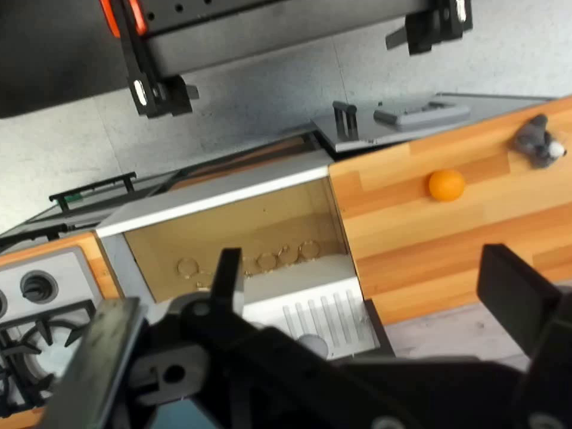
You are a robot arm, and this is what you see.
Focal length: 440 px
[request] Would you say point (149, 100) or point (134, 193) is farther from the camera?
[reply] Point (134, 193).
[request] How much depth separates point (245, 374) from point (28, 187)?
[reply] Roughly 105.9 centimeters.
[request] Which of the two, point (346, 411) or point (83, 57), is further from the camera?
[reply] Point (83, 57).
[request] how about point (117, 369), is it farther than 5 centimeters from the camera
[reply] Yep.
